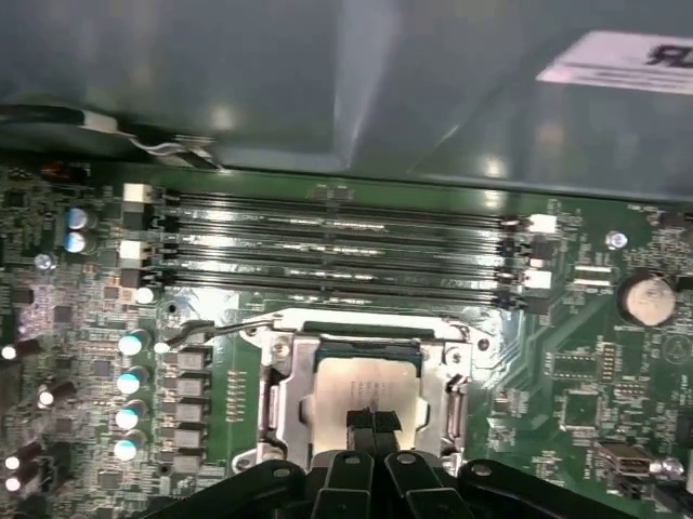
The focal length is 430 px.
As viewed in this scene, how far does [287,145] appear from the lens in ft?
0.482

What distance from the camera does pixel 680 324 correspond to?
0.594ft

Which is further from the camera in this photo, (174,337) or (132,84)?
(174,337)

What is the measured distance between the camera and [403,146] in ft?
0.410

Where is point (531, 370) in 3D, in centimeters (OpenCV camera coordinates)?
(7.8, 4.4, 17.9)

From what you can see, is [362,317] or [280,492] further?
[362,317]

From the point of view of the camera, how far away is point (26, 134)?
5.45 inches

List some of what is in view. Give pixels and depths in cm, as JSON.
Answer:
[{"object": "small silvery-grey square cpu", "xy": [352, 381], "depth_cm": 16.8}]

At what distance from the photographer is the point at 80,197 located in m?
0.169

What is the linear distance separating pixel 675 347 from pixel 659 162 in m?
0.103

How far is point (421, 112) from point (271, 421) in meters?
0.131

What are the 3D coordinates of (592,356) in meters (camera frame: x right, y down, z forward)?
(0.105, 0.039, 0.180)

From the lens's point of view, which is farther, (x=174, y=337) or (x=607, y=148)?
(x=174, y=337)

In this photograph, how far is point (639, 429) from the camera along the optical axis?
0.183 metres

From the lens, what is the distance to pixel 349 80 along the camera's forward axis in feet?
0.272

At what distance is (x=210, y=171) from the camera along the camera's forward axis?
170mm

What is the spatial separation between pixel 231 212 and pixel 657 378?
0.193 metres

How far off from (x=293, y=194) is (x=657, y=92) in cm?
12.3
